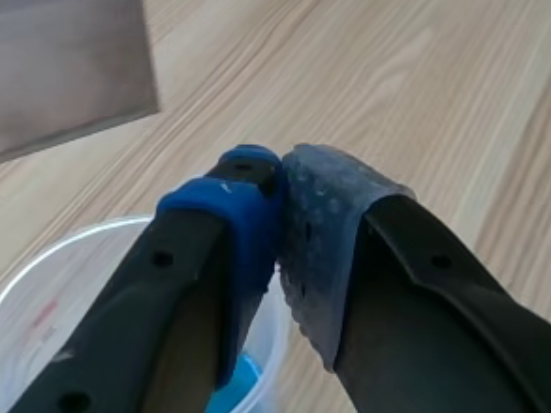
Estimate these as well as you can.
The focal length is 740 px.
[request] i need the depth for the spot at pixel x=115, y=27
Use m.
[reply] about 0.142 metres
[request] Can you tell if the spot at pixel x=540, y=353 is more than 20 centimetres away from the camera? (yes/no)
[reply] no
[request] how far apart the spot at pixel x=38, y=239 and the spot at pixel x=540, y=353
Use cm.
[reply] about 32.8 centimetres
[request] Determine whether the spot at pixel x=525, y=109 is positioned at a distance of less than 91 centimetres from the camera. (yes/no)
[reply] yes
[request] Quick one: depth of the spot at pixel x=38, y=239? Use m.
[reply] about 0.369 metres
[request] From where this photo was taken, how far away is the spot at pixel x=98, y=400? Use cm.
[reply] about 6.8 centimetres
